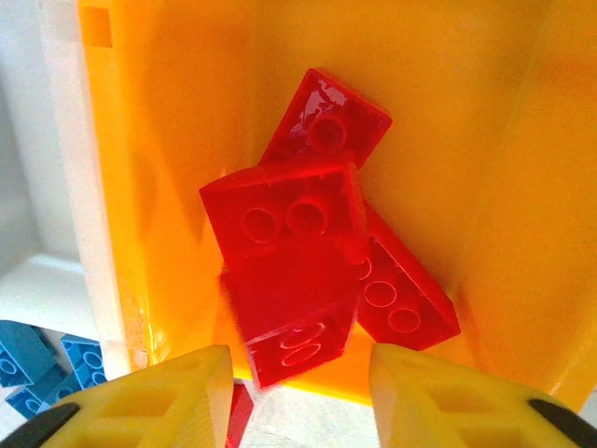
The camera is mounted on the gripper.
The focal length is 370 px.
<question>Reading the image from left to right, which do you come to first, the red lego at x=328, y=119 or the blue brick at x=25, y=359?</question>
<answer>the blue brick</answer>
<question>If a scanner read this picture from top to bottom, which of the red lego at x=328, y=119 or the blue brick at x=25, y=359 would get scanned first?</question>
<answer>the red lego</answer>
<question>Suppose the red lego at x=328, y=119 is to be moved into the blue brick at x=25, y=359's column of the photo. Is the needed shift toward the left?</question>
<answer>yes</answer>
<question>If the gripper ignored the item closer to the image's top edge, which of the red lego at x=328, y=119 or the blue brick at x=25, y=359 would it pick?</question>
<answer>the blue brick</answer>
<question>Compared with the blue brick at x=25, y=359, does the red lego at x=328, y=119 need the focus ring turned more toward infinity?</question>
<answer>no</answer>
